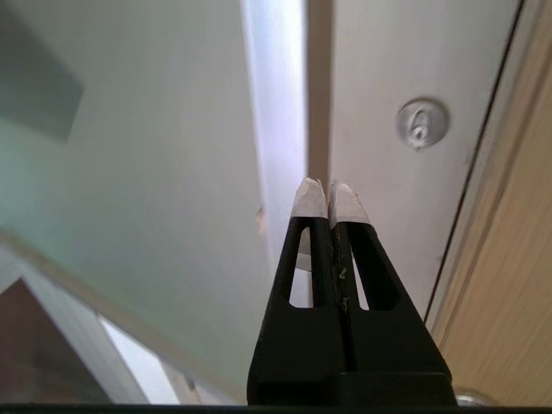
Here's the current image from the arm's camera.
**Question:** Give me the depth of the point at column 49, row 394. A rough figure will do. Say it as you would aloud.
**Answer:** seven hundred sixty-six millimetres

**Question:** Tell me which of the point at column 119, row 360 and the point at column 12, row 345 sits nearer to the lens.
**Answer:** the point at column 12, row 345

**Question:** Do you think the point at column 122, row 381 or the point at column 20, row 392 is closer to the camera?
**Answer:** the point at column 20, row 392

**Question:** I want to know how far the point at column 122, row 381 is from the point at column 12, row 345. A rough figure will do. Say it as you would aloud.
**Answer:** three hundred thirty-eight millimetres

